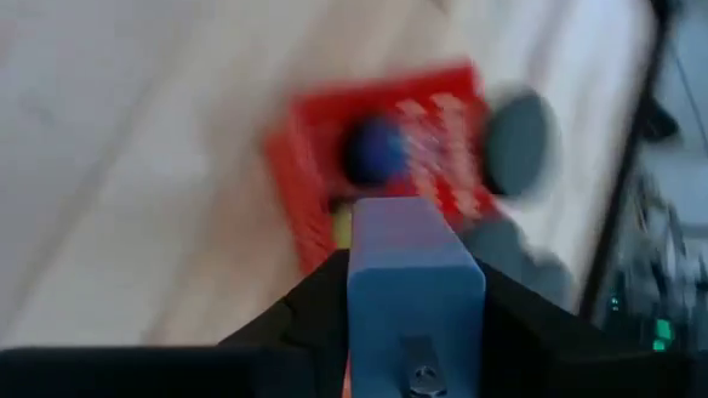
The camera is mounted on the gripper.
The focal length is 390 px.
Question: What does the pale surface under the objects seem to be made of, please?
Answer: Wood, or a wood-effect material

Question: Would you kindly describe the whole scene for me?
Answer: The view looks down at a pale wooden surface, with a black gripper and a light blue block in the foreground. Beyond them is a blurry red box with several colourful things in it, and dark rounded objects sit beside it. Past the dark edge on the right there is some indistinct clutter with small green lights.

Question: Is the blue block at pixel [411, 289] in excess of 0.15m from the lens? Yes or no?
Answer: no

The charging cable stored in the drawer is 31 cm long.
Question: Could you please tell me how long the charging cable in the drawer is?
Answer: The charging cable is 31 cm long.

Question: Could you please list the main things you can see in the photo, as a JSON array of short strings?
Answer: ["light blue block", "black gripper", "red box", "dark blue round object", "red item with pale markings", "yellow object", "dark grey-green rounded objects", "pale wooden surface"]

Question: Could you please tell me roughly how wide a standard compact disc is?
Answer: About 12 cm across

